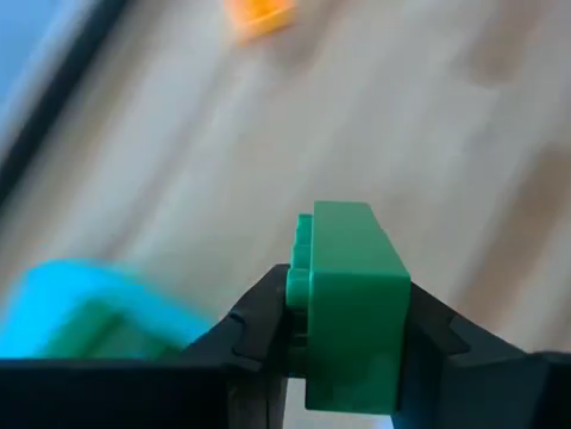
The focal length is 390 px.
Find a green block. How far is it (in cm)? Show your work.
Pixel: (349, 297)
Edges: (285, 303), (407, 311)
Size in pixels = sqrt((407 - 285)^2 + (311 - 303)^2) = 122 px
Actual size ≈ 2.5 cm
Depth = focal length * actual size / size in pixels = 390 * 2.5 / 122 = 8.0 cm
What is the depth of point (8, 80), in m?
0.298
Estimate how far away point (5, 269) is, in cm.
29.1
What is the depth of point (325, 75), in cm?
29.4
